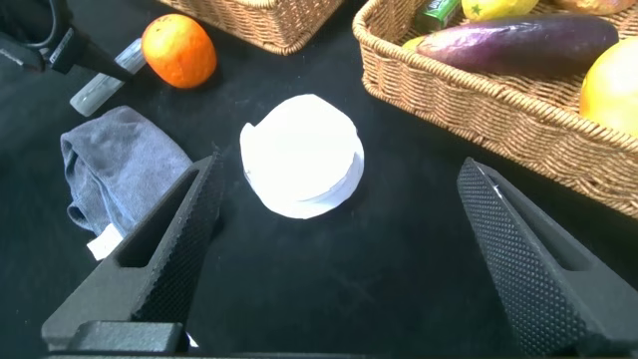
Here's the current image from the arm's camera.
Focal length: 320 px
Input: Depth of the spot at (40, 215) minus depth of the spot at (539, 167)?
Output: I'd say 119mm.
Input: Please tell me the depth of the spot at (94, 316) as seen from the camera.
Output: Roughly 68mm from the viewpoint.
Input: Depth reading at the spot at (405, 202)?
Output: Approximately 262mm.
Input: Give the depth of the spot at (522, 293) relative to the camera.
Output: Estimated at 83mm.
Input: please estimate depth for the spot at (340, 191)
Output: About 270mm.
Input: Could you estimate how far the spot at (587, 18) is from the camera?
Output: Around 233mm.
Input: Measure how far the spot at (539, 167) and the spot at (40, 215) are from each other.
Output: 493mm
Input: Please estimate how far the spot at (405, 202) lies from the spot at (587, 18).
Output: Roughly 187mm.
